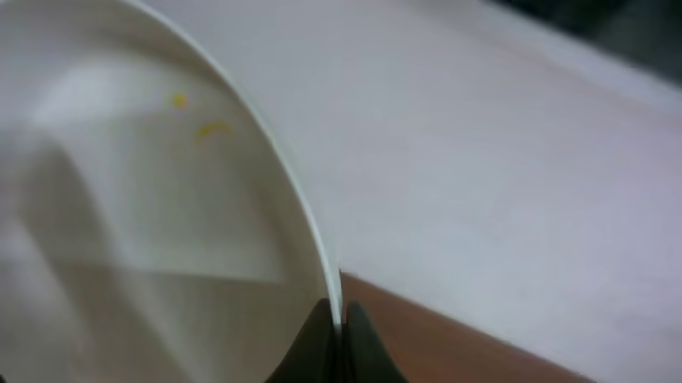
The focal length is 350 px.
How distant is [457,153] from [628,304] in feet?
1.057

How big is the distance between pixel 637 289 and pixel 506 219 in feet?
0.661

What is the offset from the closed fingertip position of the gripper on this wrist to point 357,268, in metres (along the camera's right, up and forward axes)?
(0.030, -0.083, 0.426)

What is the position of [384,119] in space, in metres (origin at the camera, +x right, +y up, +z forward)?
(0.054, 0.082, 0.402)

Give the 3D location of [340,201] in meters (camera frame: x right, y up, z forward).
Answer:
(0.003, -0.015, 0.467)

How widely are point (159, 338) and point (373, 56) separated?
0.330 meters

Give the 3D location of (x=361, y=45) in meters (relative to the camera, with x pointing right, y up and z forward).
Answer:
(0.026, 0.155, 0.369)

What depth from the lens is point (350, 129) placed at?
415 mm

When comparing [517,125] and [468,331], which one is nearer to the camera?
[517,125]

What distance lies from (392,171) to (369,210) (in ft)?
0.215

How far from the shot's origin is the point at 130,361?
0.457 feet

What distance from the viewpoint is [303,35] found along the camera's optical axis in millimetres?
375

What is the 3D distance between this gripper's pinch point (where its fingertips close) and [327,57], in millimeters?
339

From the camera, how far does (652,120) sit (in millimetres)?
352

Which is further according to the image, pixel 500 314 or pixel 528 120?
pixel 500 314

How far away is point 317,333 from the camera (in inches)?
2.83

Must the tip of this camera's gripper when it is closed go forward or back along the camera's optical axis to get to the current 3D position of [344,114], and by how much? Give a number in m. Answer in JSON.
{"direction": "forward", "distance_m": 0.313}

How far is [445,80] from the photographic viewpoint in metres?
0.370

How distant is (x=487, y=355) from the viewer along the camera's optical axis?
0.515m

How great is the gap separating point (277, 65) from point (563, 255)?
42.8 cm

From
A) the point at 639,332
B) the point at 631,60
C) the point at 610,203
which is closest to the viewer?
the point at 631,60

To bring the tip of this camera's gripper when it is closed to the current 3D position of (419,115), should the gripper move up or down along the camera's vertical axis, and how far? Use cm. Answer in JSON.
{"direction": "up", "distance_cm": 12.0}

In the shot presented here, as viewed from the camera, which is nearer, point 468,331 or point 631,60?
point 631,60

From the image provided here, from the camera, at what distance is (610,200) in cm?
39.7

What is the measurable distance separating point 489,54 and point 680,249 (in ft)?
1.095

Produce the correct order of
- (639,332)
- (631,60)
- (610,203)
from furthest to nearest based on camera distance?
(639,332)
(610,203)
(631,60)

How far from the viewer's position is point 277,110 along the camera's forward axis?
1.381 ft
